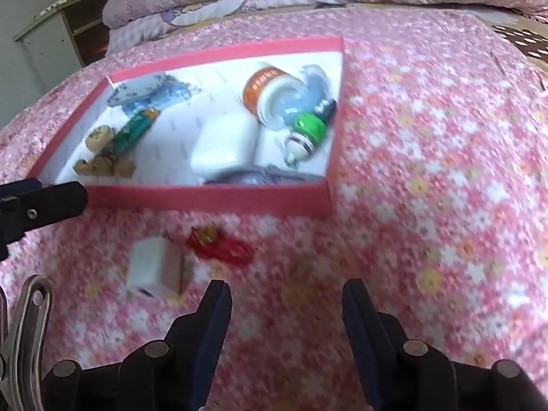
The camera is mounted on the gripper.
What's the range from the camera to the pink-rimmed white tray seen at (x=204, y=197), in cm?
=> 18.3 centimeters.
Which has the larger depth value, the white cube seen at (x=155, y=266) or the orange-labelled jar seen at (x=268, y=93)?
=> The orange-labelled jar.
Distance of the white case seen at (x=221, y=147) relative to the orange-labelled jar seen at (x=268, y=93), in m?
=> 0.048 meters.
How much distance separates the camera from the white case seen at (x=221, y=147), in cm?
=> 20.4 centimeters.
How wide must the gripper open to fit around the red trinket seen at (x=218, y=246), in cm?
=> 1.9 centimeters.
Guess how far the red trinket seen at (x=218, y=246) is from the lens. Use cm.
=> 17.8 centimeters.
